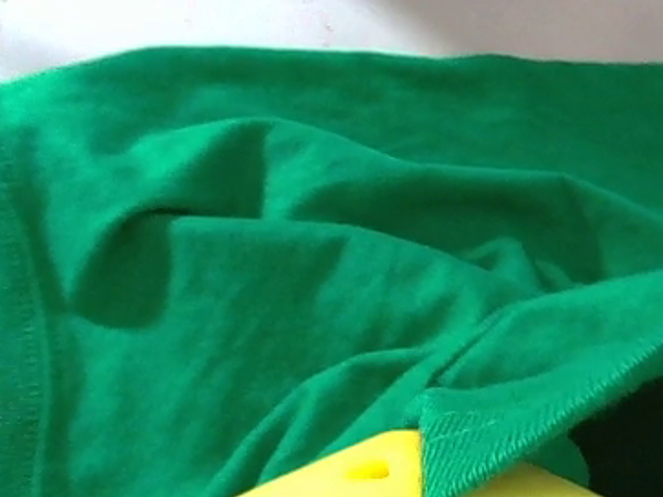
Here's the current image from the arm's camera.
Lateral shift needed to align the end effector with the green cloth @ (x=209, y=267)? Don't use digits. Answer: Left fifty-eight millimetres
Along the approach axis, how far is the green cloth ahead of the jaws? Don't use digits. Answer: Ninety-seven millimetres
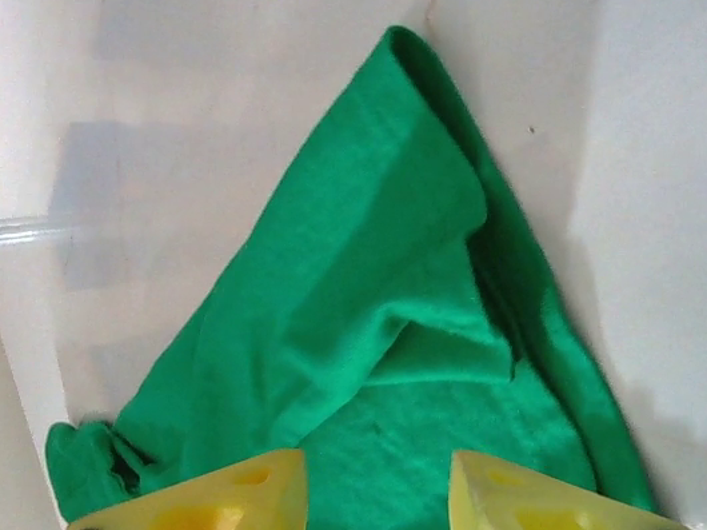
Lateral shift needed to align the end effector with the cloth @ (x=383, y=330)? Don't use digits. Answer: Right two millimetres
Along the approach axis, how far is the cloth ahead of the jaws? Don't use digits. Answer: Seventy-seven millimetres
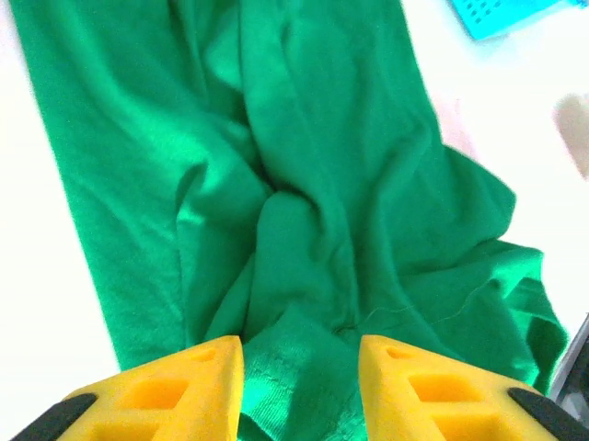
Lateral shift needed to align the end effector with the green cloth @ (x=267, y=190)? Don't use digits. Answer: Left sixteen millimetres
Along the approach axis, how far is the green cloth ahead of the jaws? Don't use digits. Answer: One hundred four millimetres
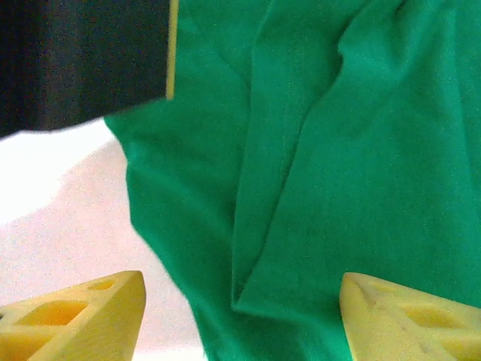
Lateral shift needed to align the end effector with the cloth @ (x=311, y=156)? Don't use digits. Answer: Right twenty-nine millimetres
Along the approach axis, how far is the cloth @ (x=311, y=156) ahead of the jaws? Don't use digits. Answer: Forty-seven millimetres
